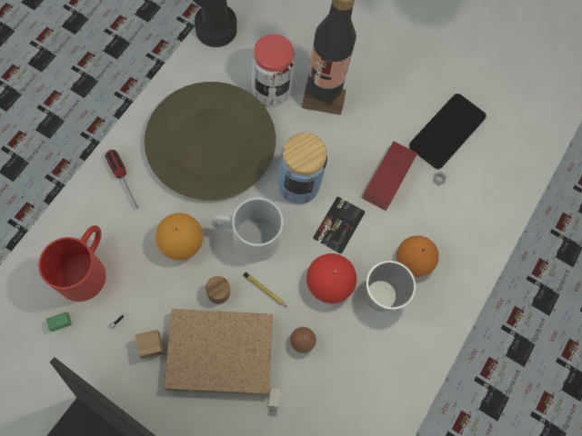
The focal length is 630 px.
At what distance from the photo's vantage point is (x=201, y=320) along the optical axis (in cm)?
94.9

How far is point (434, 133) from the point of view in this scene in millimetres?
1098

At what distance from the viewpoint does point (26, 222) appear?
1859 mm

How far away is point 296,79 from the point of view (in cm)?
112.6

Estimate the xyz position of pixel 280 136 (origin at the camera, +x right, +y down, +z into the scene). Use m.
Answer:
(-0.018, -0.140, 1.087)

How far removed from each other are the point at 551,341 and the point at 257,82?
1273mm

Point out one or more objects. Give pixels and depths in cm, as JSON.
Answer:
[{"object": "block", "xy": [389, 175], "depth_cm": 104.1}, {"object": "pencil", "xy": [264, 289], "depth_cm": 99.0}, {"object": "plug", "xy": [274, 401], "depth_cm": 93.6}, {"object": "plate", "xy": [210, 141], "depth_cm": 107.1}]

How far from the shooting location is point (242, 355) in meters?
0.936

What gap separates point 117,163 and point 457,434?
1.232 m

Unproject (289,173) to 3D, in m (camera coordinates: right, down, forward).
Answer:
(-0.002, -0.066, 0.942)

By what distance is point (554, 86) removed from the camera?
1.153 m

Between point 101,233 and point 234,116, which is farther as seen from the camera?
point 234,116

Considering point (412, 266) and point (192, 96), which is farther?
point (192, 96)

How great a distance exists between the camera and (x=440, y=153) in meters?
1.086

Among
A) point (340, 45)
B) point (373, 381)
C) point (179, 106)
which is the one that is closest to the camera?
point (340, 45)

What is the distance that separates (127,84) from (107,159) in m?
1.075

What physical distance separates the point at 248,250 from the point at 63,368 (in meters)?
0.331

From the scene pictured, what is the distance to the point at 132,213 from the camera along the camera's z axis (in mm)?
1025
